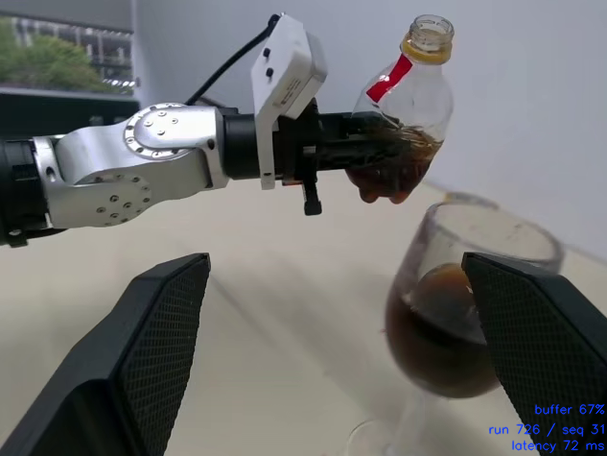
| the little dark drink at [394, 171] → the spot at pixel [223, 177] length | 13.0cm |
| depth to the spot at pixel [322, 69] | 20.4cm |
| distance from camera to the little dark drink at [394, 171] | 29.2cm |
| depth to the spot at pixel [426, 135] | 27.0cm |
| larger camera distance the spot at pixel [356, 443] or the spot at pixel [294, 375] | The spot at pixel [294, 375] |
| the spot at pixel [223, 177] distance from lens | 26.4cm |
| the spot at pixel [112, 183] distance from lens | 22.8cm |
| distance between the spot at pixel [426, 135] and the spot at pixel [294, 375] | 20.4cm |
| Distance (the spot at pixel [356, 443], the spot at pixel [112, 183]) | 22.7cm |
